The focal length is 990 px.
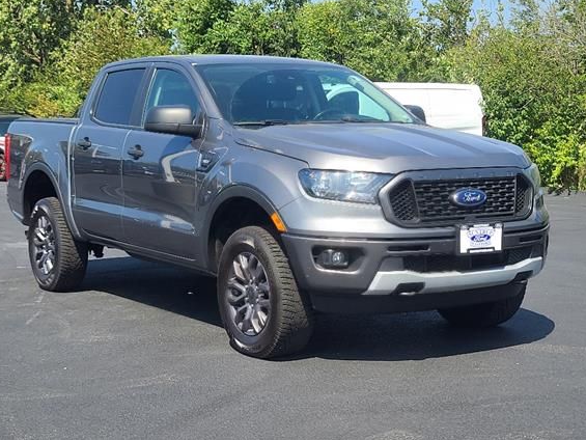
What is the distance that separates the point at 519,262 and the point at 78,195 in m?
3.82

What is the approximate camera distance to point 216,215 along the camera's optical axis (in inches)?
256

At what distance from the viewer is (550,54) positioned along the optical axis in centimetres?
2045

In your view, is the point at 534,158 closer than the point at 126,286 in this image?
No

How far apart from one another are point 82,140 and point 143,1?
41.1 m

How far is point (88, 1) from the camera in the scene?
165 feet

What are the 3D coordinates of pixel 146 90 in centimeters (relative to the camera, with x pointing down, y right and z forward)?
(-99, -112, 763)

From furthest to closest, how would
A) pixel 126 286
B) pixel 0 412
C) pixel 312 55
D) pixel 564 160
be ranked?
1. pixel 312 55
2. pixel 564 160
3. pixel 126 286
4. pixel 0 412

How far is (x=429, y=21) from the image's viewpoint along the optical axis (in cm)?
5147

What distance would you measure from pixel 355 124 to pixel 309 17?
20104 millimetres

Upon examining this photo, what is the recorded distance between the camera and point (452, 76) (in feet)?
80.0

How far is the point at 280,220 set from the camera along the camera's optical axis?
19.2 ft

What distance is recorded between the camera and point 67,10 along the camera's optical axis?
49.0 meters

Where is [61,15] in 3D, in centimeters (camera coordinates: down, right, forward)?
(-1000, -1130, 4842)

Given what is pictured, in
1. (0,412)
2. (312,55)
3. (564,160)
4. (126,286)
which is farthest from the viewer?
(312,55)

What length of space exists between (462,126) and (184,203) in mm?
11314

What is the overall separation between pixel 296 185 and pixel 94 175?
8.58 feet

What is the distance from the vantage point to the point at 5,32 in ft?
150

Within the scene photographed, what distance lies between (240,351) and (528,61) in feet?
47.1

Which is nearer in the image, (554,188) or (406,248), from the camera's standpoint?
(406,248)

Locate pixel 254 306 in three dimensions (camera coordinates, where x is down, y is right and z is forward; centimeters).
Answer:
(54, -24, 625)

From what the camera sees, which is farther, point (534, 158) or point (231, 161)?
point (534, 158)

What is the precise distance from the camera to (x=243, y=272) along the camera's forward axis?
6.29 meters
